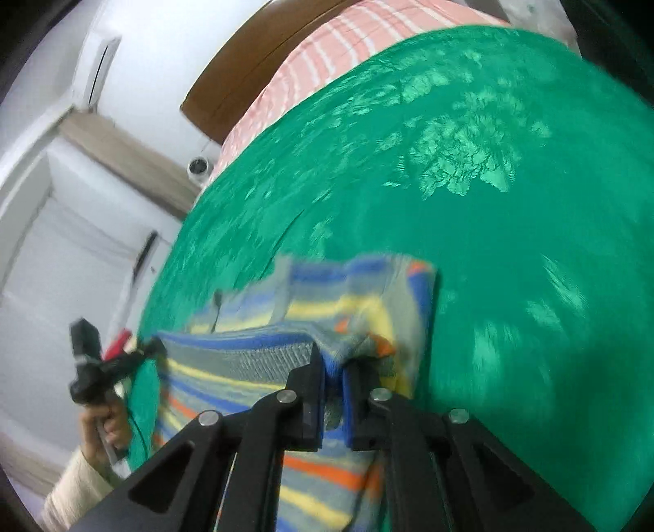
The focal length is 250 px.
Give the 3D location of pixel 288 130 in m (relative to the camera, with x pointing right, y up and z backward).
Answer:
(-0.100, 0.360, -0.524)

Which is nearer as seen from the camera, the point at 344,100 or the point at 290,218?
the point at 290,218

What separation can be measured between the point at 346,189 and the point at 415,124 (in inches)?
3.92

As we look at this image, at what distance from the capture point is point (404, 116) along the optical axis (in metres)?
0.225

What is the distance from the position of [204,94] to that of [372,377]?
1.933m

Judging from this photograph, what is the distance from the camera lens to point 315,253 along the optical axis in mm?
217

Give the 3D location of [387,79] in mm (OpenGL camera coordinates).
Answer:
(97, 338, -315)

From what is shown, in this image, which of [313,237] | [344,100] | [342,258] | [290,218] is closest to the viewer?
[342,258]

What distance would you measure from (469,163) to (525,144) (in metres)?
0.047

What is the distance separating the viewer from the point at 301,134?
438mm

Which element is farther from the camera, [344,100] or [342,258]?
[344,100]

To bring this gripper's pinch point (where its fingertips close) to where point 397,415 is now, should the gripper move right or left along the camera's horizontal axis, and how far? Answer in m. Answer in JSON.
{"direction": "right", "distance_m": 0.020}

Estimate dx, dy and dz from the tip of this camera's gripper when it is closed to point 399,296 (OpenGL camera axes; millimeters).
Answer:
(37, 28, -5)

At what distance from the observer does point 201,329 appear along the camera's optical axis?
0.314 metres

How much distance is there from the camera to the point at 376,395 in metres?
0.079

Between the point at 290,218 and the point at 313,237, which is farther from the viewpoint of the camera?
the point at 290,218

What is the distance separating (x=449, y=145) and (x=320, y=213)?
13.9 centimetres

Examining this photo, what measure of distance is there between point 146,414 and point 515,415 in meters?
0.604

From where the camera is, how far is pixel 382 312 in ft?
0.450

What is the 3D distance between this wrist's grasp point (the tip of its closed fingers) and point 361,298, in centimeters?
4.0

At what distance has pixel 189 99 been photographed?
124.1 cm

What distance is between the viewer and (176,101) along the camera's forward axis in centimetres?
130.7

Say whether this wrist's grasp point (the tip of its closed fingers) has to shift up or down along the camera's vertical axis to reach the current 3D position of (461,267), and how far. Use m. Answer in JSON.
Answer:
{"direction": "up", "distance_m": 0.043}

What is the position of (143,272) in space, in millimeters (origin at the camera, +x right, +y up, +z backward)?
(-1731, 72, -1869)

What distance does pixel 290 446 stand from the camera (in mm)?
67

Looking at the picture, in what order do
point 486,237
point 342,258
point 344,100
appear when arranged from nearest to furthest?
1. point 486,237
2. point 342,258
3. point 344,100

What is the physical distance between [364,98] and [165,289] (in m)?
0.719
